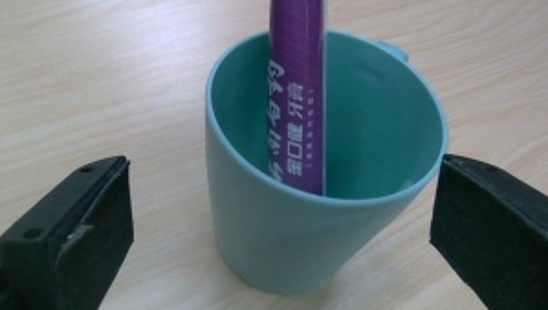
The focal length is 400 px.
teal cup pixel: x=281, y=235
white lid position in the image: Can't see any white lid
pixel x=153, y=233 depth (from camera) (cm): 20.7
